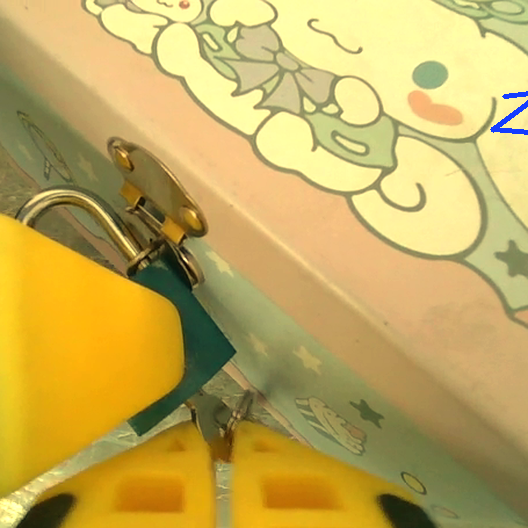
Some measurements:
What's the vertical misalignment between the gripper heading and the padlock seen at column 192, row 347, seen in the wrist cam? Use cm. up 2.2 cm
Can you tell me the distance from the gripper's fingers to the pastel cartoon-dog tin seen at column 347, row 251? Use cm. 4.9 cm
